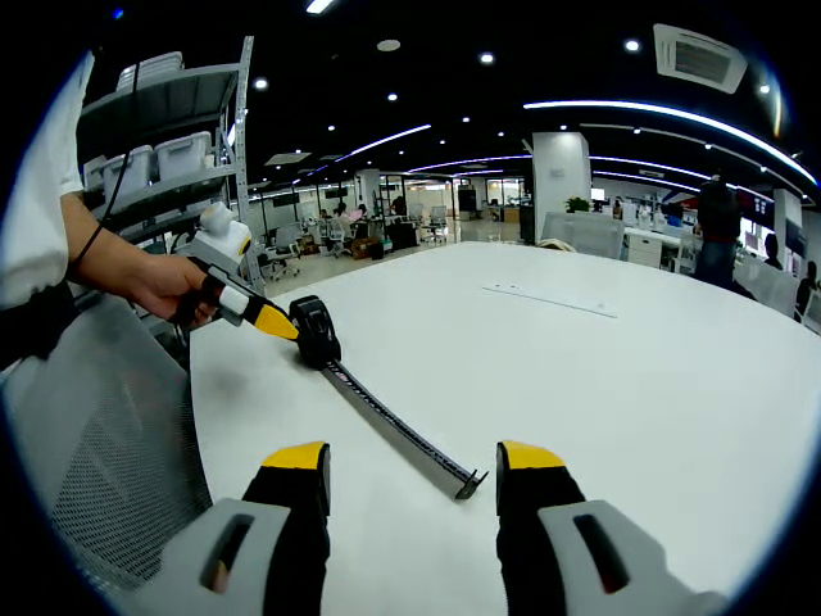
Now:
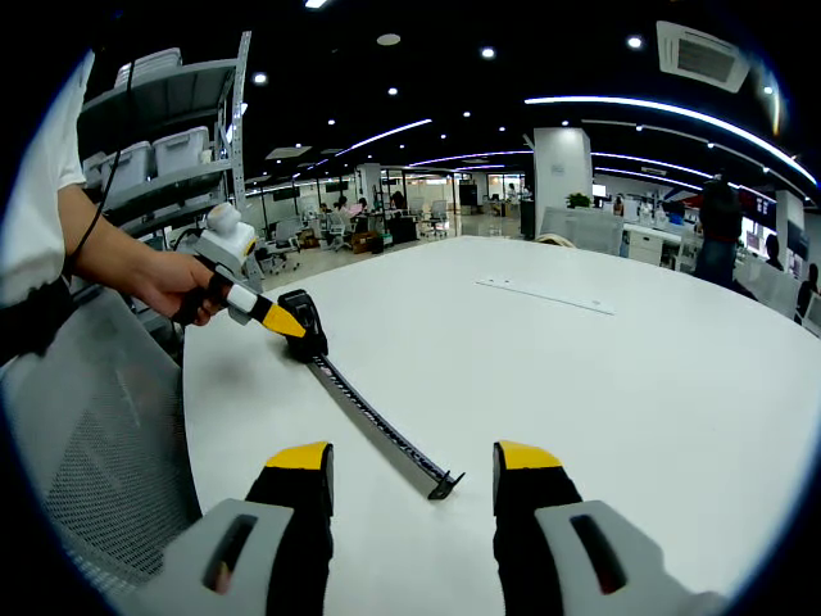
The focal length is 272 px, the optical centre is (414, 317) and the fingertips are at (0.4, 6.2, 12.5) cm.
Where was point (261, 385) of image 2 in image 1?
[273, 390]
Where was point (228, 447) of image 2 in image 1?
[242, 452]
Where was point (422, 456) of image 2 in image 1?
[445, 457]
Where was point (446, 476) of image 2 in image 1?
[471, 476]
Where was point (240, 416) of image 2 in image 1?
[252, 421]
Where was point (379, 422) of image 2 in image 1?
[399, 426]
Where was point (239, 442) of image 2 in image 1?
[251, 445]
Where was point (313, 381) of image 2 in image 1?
[328, 387]
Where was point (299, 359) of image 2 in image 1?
[312, 365]
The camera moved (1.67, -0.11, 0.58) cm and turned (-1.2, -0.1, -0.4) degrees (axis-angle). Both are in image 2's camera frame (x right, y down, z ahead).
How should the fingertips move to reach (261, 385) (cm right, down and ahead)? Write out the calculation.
In image 1: (273, 390)
Lens distortion: too large to triangulate
Estimated depth ≈ 29.1 cm
Right of the camera ≈ -19.0 cm
Down from the camera ≈ 8.4 cm
Offset = (right, down, depth) - fingertips = (-19.0, 8.4, 29.1) - (0.4, 6.2, 12.5) = (-19.4, 2.2, 16.6) cm
Between the fingers? no
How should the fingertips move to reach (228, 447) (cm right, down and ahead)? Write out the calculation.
In image 1: (242, 452)
Lens distortion: too large to triangulate
Estimated depth ≈ 19.7 cm
Right of the camera ≈ -18.1 cm
Down from the camera ≈ 12.7 cm
Offset = (right, down, depth) - fingertips = (-18.1, 12.7, 19.7) - (0.4, 6.2, 12.5) = (-18.5, 6.5, 7.2) cm
Between the fingers? no
